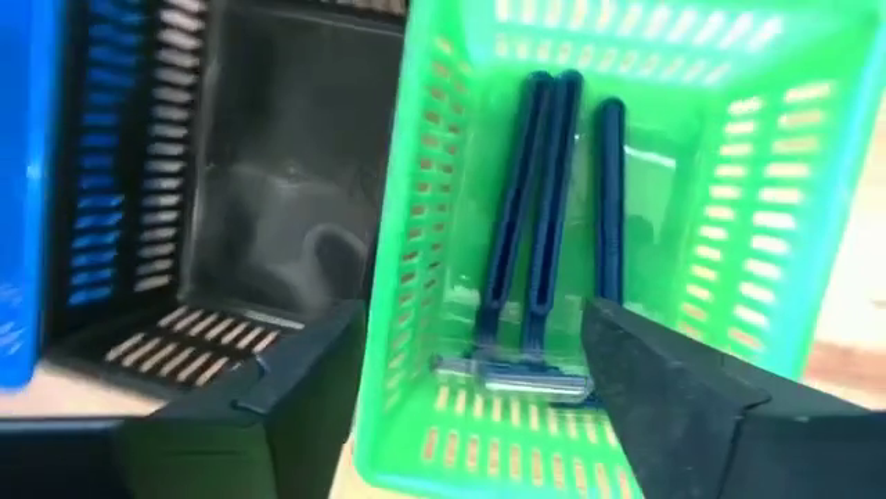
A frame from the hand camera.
Which way is the green tray near (x=443, y=182) from the fingertips, left or right, and how far? (in cm) Answer in a sentence.

That's 1.0 centimeters to the left.

What is the depth gap between the gripper fingertips and the green tray near (x=443, y=182), along the approach direction only? (in cm) Answer in a sentence.

The green tray near (x=443, y=182) is 5.6 centimeters ahead.

From the wrist camera's point of view, how high or low is the green tray near (x=443, y=182) relative to the gripper's aim? (in cm) Tell me briefly.

2.3 centimeters up in the tool frame.

